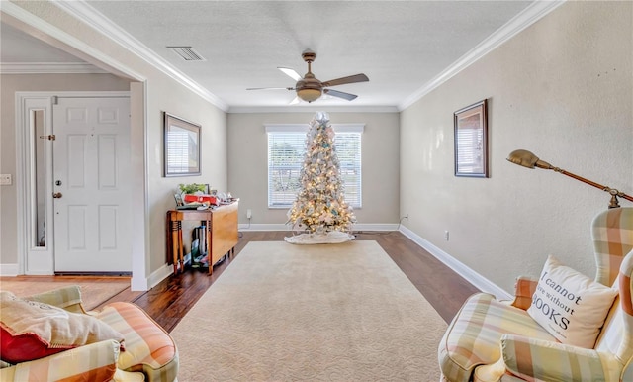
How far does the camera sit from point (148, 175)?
3.46 metres

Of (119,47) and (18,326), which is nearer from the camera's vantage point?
(18,326)

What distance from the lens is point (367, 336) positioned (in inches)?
94.0

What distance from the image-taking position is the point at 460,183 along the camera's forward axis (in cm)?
389

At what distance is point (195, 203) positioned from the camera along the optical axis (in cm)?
403

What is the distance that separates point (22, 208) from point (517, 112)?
5.45 metres

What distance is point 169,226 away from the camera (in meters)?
3.91

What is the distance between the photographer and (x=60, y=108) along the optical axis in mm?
3812

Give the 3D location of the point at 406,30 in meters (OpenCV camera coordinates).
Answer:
(0.82, -1.45, 2.90)

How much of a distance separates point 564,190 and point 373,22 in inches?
77.8

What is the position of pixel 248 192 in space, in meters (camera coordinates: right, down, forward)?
(-1.41, 0.03, 6.69)

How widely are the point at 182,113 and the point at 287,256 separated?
8.13ft

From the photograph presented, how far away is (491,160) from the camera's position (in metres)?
3.21

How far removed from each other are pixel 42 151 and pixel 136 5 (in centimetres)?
259

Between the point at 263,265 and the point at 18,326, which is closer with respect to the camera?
the point at 18,326

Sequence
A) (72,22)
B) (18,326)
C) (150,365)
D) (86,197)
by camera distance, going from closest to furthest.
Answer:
(18,326)
(150,365)
(72,22)
(86,197)

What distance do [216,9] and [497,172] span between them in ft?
9.44

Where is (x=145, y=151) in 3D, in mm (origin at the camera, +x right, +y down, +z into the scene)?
(-1800, -412, 3387)

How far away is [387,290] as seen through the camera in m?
3.31

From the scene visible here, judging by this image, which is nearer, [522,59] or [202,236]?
[522,59]

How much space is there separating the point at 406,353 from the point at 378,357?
199mm

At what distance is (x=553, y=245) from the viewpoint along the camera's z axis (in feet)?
7.79

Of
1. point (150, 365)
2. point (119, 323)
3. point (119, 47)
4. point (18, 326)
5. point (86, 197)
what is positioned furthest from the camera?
point (86, 197)
